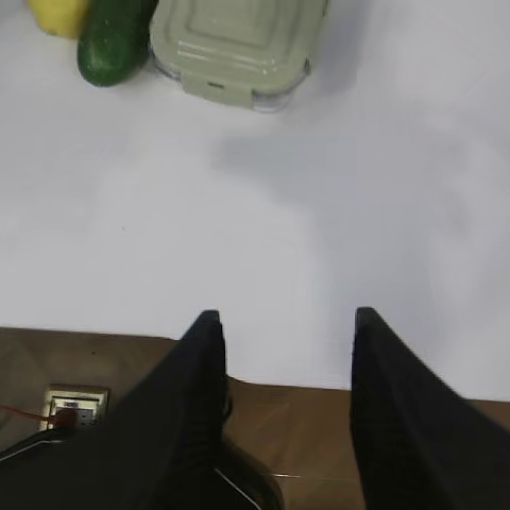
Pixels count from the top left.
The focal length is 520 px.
Question: How far vertically does the cucumber sit from the gripper's forward line, in the gripper's own frame? Report lengths in centimeters.
Answer: 4.1 cm up

Question: The cucumber is how far from the camera? Report lengths in centimeters.
Answer: 35.1 cm

Question: What direction, left or right, puts the gripper in line with the cucumber?
Answer: left

